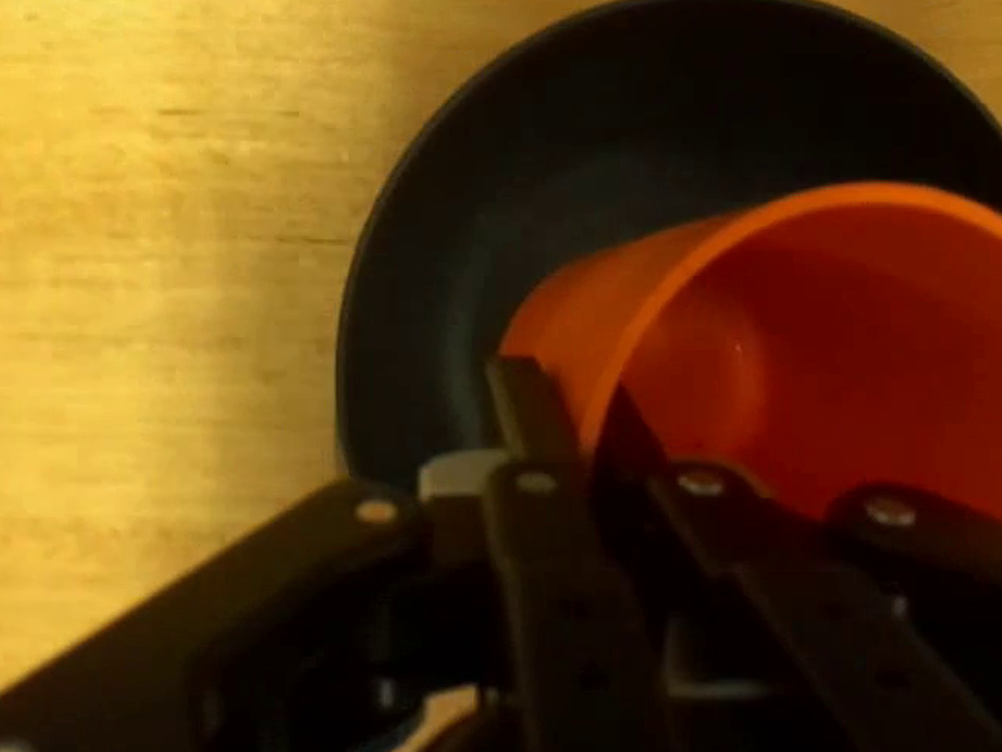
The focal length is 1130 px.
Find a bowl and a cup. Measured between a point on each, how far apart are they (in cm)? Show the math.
Bowl: at (672, 91), depth ~ 28.1 cm
Cup: at (882, 358), depth ~ 21.0 cm
Gap in the image plane ~ 6.6 cm
Depth gap = 28.1 - 21.0 = 7.1 cm
Distance = sqrt(gap in the image plane**2 + depth gap**2) = sqrt(6.6**2 + 7.1**2) = 9.7 cm
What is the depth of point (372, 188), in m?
0.318
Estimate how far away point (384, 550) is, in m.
0.114
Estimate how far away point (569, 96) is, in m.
0.274
